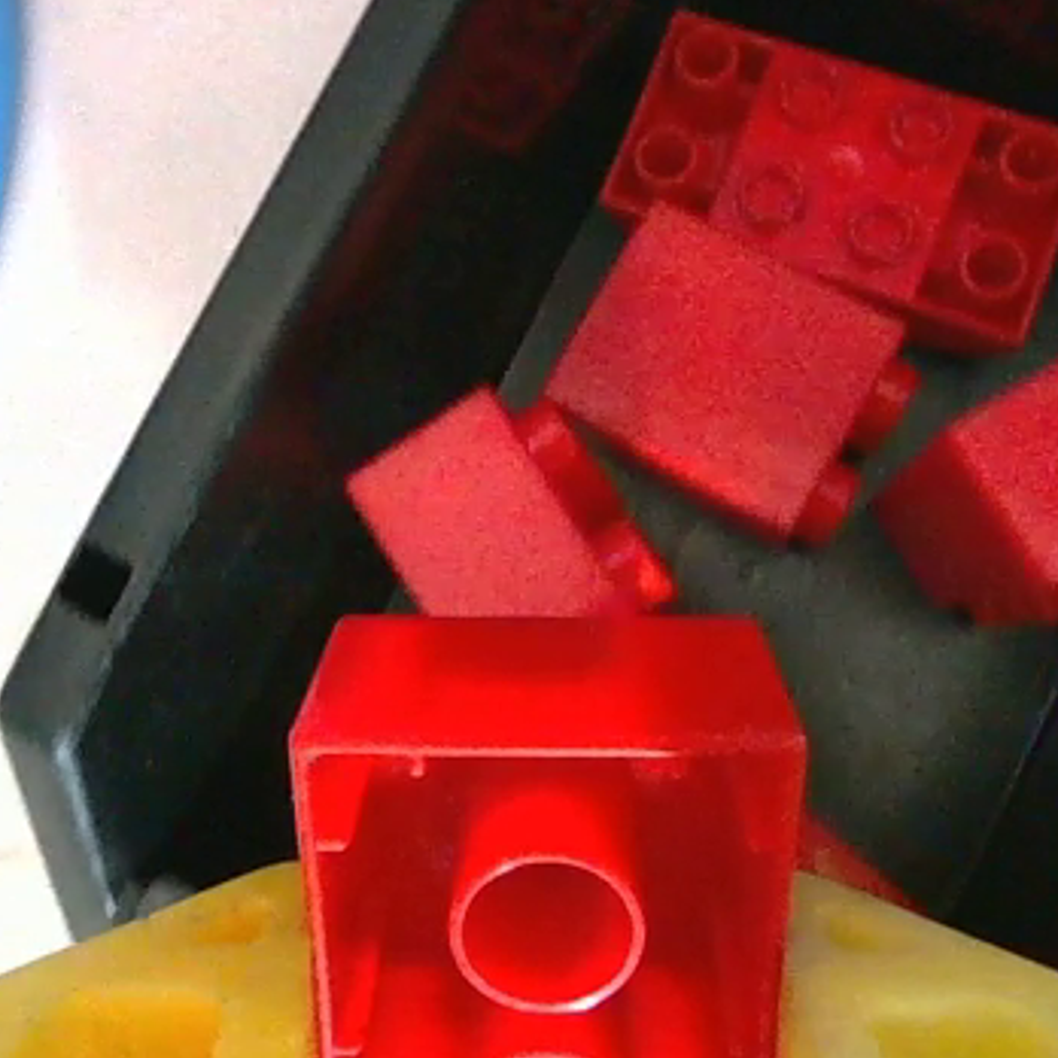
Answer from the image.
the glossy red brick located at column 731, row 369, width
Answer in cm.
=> Close to 4.2 centimeters.
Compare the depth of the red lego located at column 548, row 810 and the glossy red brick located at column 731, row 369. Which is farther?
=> The glossy red brick, it's more distant.
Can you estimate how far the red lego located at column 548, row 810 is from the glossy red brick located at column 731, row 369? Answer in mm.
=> My estimate is 98 millimeters.
